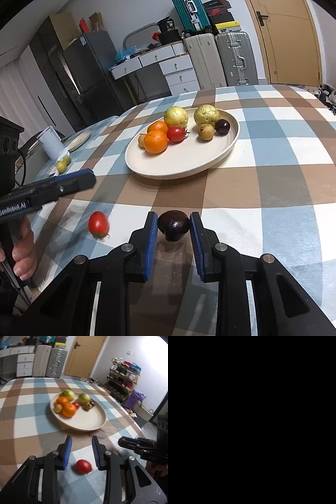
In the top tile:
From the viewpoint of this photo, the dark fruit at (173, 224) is 114 mm away.
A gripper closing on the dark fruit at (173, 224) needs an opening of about 24 mm.
